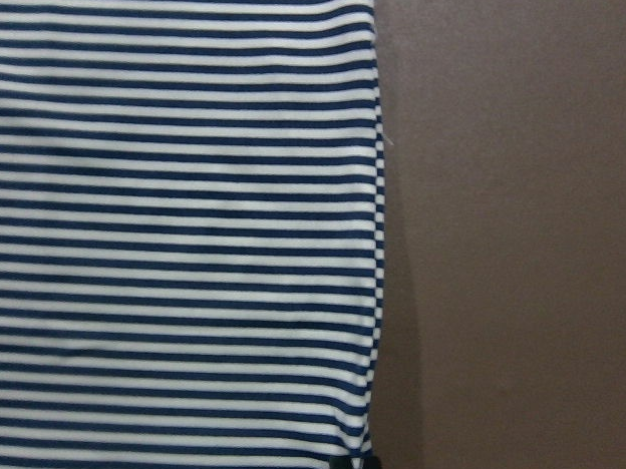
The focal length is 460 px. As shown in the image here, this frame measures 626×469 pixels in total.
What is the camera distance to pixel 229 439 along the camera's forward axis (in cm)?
15.9

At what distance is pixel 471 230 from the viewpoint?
165mm

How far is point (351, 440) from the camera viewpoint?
154 millimetres

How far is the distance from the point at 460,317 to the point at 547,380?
0.038 m

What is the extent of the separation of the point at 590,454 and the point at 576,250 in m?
0.073

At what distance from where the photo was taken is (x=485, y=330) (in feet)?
0.538

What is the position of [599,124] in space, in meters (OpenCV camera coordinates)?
(0.104, -0.040, 0.167)

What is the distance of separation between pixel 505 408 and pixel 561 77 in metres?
0.120

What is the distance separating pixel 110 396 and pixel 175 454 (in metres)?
0.030

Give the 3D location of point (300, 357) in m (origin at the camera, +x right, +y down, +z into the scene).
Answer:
(-0.004, 0.043, 0.163)

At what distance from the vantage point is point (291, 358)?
16.3 cm

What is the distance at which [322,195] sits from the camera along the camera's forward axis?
0.168 m

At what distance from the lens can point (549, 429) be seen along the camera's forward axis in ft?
0.535

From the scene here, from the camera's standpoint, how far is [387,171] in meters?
0.166

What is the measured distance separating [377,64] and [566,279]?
102 millimetres

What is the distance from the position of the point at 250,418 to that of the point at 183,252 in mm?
63

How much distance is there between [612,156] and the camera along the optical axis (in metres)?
0.166

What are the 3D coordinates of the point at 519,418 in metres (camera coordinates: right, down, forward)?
(0.073, 0.065, 0.163)
